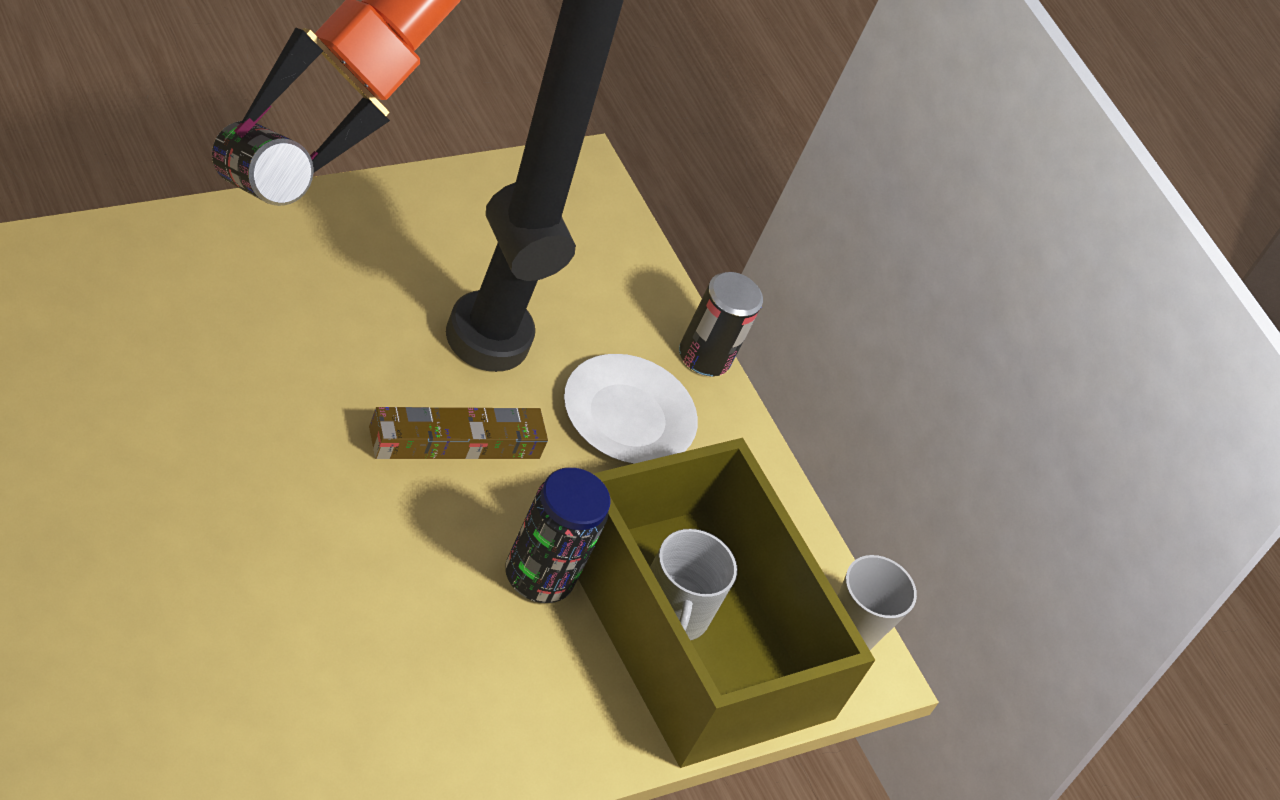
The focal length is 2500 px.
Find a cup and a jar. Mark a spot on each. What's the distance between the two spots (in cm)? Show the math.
Cup: at (876, 596), depth ≈ 276.9 cm
Jar: at (558, 535), depth ≈ 258.3 cm
Gap across the image ≈ 35.5 cm
Depth gap = 276.9 - 258.3 = 18.6 cm
Distance = √(gap across the image² + depth gap²) = √(35.5² + 18.6²) = 40.1 cm
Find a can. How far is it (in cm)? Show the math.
Pixel: (263, 164)
Edges: (247, 192), (277, 133)
Size in the image = √((277 - 247)² + (192 - 133)²) = 66 px
Actual size ≈ 6.4 cm
Distance = focal length × actual size / size in the image = 2500 × 6.4 / 66 = 242.4 cm
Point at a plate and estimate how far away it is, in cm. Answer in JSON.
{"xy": [630, 408], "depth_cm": 288.5}
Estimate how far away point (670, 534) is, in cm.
278.8
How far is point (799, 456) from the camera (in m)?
3.576
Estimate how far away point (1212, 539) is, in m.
2.860
